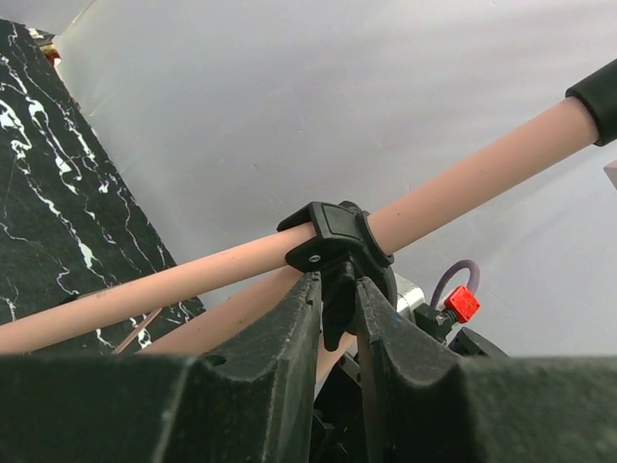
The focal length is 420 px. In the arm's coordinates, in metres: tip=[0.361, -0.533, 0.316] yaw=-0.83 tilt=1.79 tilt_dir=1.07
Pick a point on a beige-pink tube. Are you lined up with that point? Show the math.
Beige-pink tube: at (561, 130)
Going straight down, the gripper lands: left of the image
Gap right in the image: about 0.005 m
Gap up in the image: about 0.025 m
Image right, in the arm's axes = (cos(yaw), sin(yaw)) = (cos(-0.83), sin(-0.83)) = (0.675, -0.738)
Image up, in the arm's axes = (-sin(yaw), cos(yaw)) = (0.738, 0.675)
Move = gap right * image right + gap up * image up = 0.005 * (0.675, -0.738) + 0.025 * (0.738, 0.675) = (0.022, 0.013) m
New position = tip + move = (0.361, -0.533) + (0.022, 0.013) = (0.383, -0.520) m
Distance to move = sqrt(0.022^2 + 0.013^2) = 0.026 m
Lined up (within 0.02 m)? 0.026 >= 0.02, so no
